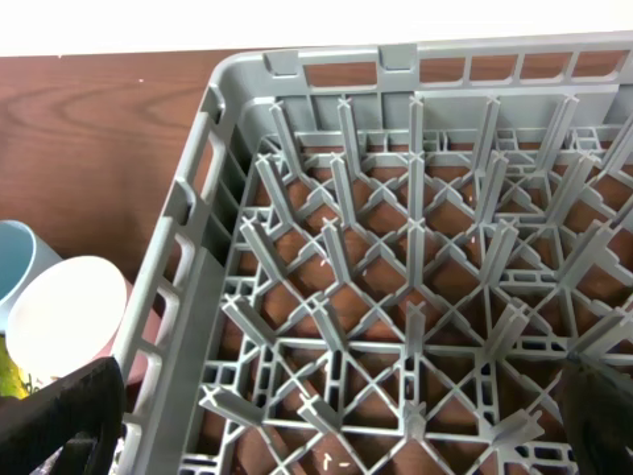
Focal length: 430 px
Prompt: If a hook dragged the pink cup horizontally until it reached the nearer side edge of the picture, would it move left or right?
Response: left

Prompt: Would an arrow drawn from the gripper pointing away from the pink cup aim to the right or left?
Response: right

